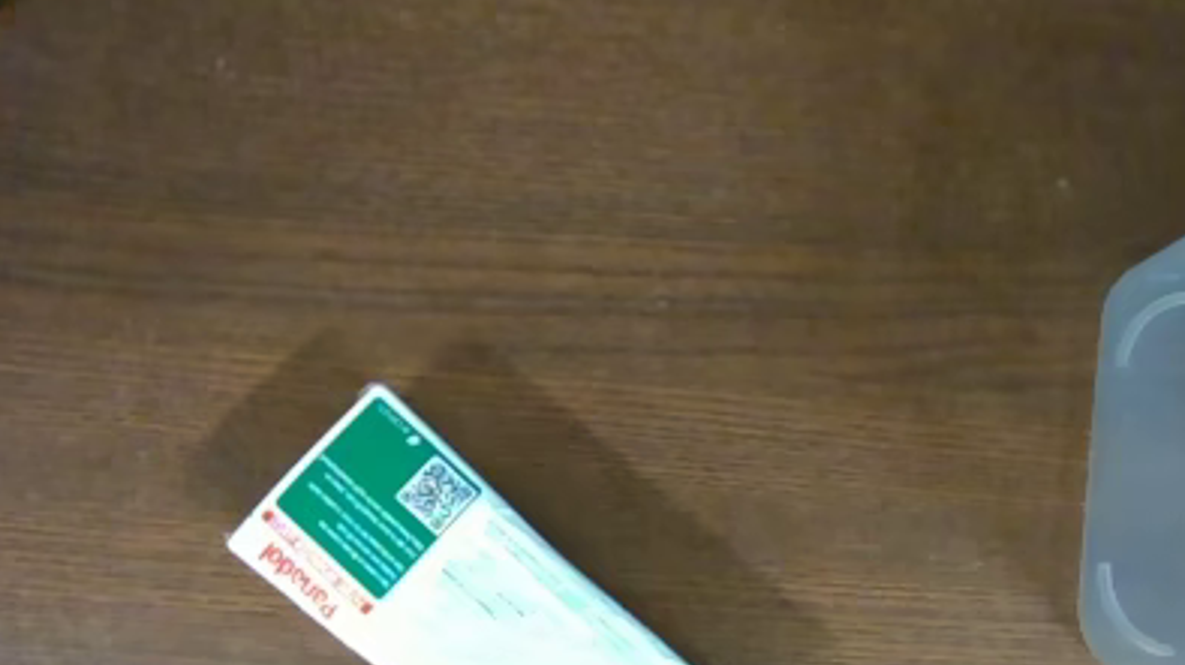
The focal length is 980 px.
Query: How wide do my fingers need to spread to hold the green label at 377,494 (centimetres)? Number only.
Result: 3.3
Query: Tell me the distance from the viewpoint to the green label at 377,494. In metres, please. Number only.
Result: 0.222
